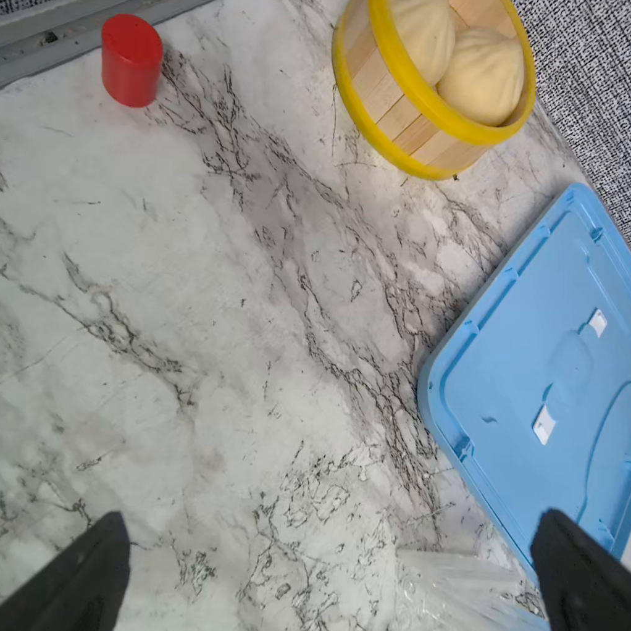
gripper to the yellow steamer basket at 409,123: go left or go right? Format: JSON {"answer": "right"}
Vertical misalignment, gripper frame, to the yellow steamer basket at 409,123: how much and which way? Report lengths in inches. Format: JSON Positive means down. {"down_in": -2.3}
Which way should you move, and how far in each direction, so you point directly at the red cup at 133,49? Report lengths in inches. Format: JSON Positive means right and down. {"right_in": -4.0, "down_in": -3.9}
Is the blue lid at 549,378 leftward or rightward of the gripper? Format: JSON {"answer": "right"}
How far ahead along the tool axis is the red cup at 133,49 from the TCP? Report lengths in inches. Format: JSON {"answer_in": 7.5}
In the direction the gripper is pointing, how far off is the blue lid at 549,378? Report lengths in inches. Format: JSON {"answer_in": 9.4}
